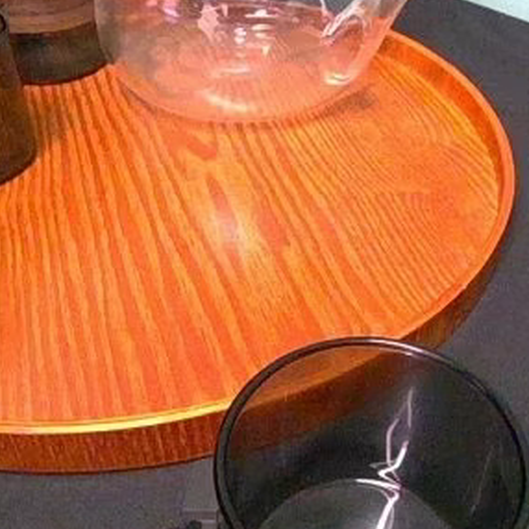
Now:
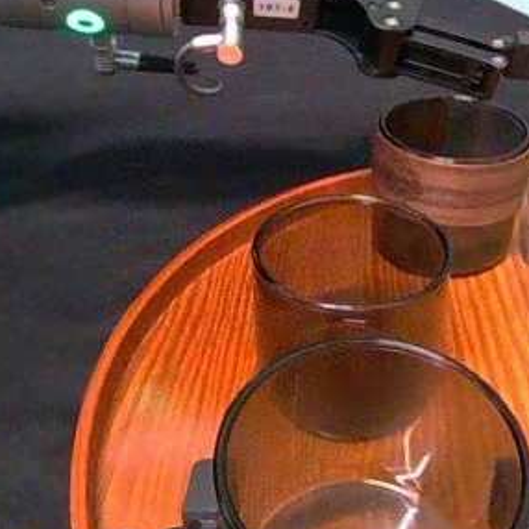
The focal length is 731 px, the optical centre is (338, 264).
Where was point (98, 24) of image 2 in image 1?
out of view
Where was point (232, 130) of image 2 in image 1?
out of view
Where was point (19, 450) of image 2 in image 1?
out of view
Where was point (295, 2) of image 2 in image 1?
out of view
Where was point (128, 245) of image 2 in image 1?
out of view
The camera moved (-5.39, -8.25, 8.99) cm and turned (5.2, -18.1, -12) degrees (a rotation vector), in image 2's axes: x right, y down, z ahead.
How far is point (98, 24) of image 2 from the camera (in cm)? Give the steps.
In image 1: out of view, so can't triangulate
Estimated depth: about 29.1 cm
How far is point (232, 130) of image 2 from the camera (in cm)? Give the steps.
In image 1: out of view, so can't triangulate
Estimated depth: about 45.7 cm
